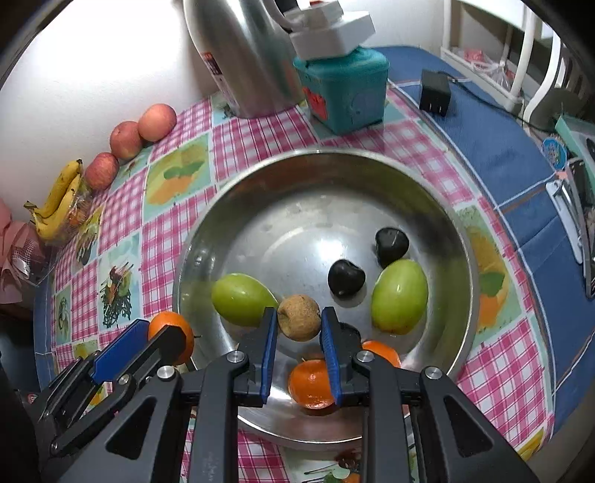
Q: If we keep only the pixel columns to the right of the green fruit located at (399, 295)'s center, is the small brown round fruit located at (298, 312)'s center kept?
A: no
Q: Going from the bottom of the image toward the top, which do you get to later: the dropped orange located at (308, 383) or the green fruit located at (399, 295)?
A: the green fruit
Q: Suppose I flip the picture like a mirror. Where does the dropped orange located at (308, 383) land relative to the green fruit located at (399, 295): left or right?
A: right
